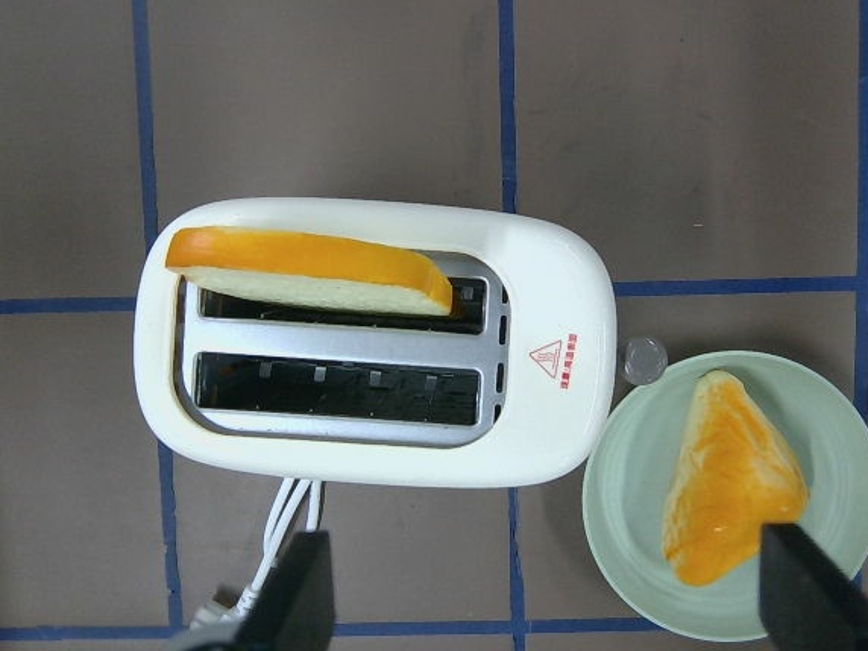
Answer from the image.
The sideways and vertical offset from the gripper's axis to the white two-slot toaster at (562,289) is 0.021m to the right and 0.039m up.
